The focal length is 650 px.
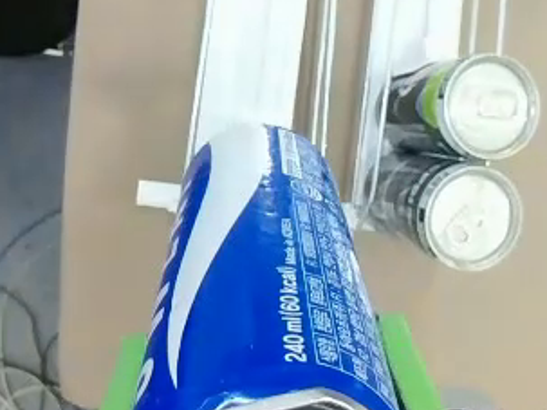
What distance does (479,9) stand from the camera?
1.516 feet

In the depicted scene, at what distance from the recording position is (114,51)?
17.32 inches

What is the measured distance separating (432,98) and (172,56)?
0.649 feet

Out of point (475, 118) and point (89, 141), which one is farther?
point (89, 141)

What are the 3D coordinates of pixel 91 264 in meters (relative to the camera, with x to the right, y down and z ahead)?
(-0.131, 0.044, 0.456)

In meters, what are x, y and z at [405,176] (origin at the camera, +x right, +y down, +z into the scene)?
(0.077, -0.016, 0.373)

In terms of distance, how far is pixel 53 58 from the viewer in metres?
1.316

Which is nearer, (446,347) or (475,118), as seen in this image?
(475,118)

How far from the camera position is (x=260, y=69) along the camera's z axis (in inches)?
17.56

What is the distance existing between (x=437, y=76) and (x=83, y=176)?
254 mm

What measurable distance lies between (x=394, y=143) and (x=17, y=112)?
1.091 m

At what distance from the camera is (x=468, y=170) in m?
0.324

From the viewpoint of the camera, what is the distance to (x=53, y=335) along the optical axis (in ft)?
4.497

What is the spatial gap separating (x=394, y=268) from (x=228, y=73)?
187mm

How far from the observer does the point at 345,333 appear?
4.64 inches

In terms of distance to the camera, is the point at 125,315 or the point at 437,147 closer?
the point at 437,147

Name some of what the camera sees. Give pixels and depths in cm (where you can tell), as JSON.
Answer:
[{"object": "blue can", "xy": [268, 273]}, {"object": "black cans", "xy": [463, 215], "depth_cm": 32.5}]

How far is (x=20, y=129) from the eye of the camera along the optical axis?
1.322 metres
